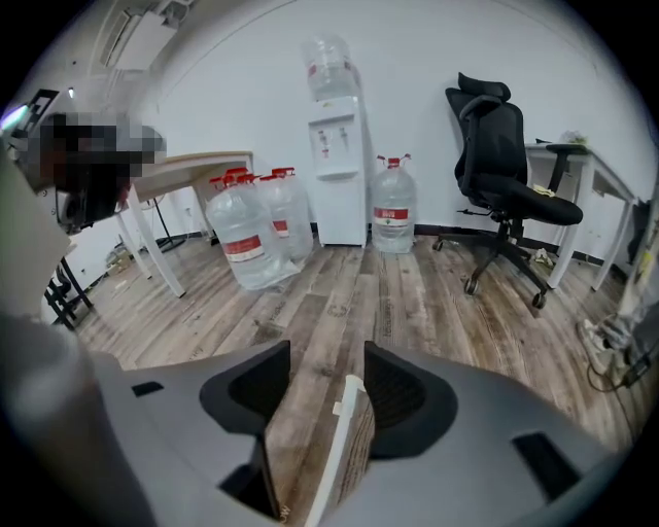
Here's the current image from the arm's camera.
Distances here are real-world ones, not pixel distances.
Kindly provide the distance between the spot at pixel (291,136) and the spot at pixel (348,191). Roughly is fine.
The Euclidean distance from the spot at pixel (291,136) to the spot at pixel (348,191) measures 63 cm.
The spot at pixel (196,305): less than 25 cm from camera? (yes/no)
no
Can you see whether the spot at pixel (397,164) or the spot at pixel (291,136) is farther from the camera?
Between the spot at pixel (291,136) and the spot at pixel (397,164), the one that lies farther from the camera is the spot at pixel (291,136).
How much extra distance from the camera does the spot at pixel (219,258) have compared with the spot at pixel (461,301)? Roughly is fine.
The spot at pixel (219,258) sits deeper in the scene than the spot at pixel (461,301), by 54 cm.
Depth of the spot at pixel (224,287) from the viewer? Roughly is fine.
The spot at pixel (224,287) appears at a camera distance of 71 cm.
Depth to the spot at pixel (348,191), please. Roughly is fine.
The spot at pixel (348,191) lies at roughly 77 cm from the camera.
